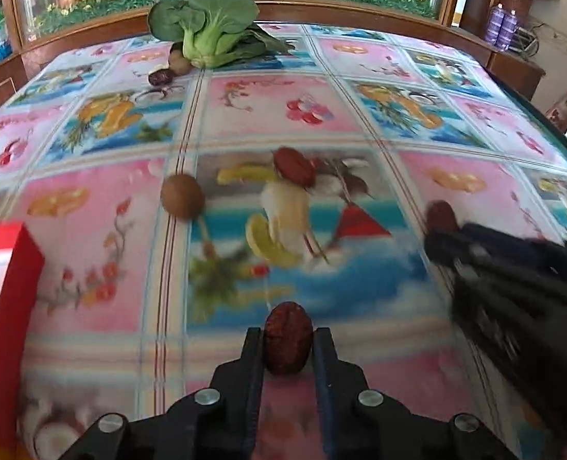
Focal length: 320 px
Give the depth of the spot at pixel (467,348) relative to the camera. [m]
Roughly 0.12 meters.

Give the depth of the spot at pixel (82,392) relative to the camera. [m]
Roughly 0.10 meters.

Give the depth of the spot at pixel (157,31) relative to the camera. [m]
Roughly 0.29 meters.

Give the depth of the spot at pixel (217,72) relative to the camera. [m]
Roughly 0.31 meters.

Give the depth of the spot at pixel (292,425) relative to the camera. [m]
Roughly 0.10 meters.

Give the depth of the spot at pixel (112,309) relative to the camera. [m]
Roughly 0.13 meters.

